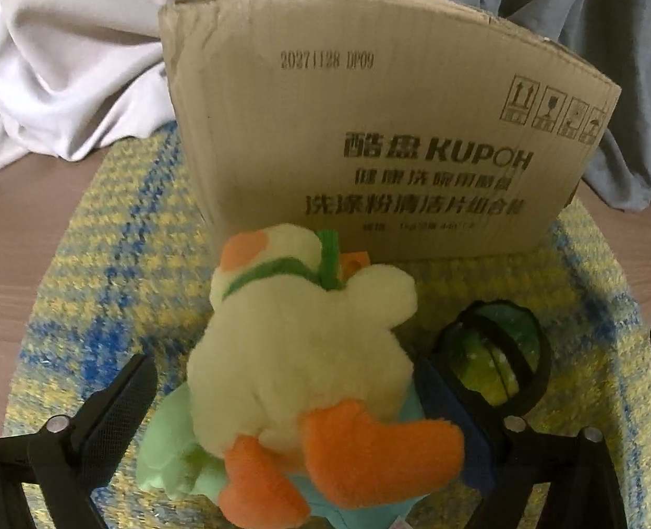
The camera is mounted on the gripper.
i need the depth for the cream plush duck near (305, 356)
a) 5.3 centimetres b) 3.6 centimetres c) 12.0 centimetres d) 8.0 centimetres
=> d
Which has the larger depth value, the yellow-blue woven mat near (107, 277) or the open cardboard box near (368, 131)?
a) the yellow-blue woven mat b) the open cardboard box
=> a
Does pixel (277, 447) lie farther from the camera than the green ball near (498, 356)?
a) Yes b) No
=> b
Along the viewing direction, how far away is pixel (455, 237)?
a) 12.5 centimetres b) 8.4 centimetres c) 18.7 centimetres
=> c
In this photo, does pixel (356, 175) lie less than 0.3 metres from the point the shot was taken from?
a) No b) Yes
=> b
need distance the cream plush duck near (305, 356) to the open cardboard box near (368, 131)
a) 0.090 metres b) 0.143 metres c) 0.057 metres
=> a
